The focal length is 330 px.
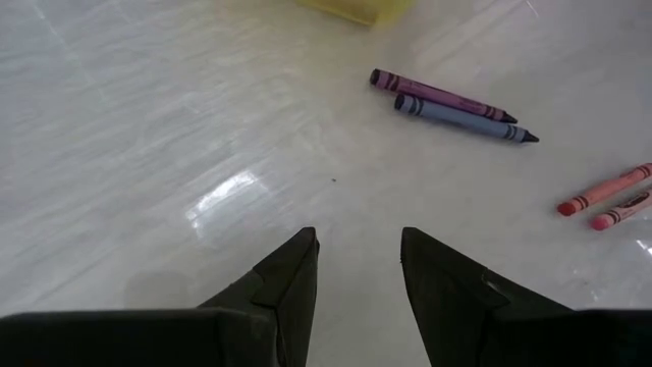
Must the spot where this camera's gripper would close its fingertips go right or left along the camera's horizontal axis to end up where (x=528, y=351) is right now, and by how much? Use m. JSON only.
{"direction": "right", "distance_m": 0.019}

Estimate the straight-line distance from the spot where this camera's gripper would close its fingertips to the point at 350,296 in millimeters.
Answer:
54

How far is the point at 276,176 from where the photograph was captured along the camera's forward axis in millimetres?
157

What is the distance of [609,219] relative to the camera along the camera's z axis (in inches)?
7.67

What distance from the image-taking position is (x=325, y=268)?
0.503 feet

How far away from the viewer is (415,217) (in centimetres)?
17.0

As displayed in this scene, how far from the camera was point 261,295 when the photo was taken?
64 millimetres

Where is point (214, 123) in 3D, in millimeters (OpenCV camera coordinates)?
(-54, -30, 155)

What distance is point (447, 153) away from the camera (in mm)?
184

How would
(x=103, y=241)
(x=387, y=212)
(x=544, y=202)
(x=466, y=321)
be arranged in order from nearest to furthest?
(x=466, y=321), (x=103, y=241), (x=387, y=212), (x=544, y=202)

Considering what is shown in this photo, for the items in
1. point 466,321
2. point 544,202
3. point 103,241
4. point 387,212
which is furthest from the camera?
point 544,202

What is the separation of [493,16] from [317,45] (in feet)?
0.413

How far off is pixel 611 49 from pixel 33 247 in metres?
0.362

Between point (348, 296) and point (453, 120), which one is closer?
point (348, 296)

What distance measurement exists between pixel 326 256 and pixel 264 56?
4.13 inches

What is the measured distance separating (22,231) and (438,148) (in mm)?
192

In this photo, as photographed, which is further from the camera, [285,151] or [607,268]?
[607,268]

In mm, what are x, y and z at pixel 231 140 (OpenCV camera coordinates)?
(-46, -22, 155)

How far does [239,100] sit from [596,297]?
226 mm

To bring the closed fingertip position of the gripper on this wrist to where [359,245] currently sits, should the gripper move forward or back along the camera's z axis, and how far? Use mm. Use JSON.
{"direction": "forward", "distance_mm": 50}

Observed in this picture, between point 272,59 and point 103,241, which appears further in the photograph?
point 272,59

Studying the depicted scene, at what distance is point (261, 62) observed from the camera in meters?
0.167

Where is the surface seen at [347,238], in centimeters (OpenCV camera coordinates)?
(0.9, 2.5, 15.9)

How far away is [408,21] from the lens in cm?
19.6

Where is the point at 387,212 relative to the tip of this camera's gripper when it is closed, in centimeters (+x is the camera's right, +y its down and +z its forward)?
(2.0, -0.6, 5.8)

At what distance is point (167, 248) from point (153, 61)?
0.286 feet

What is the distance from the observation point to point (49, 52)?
0.143 meters
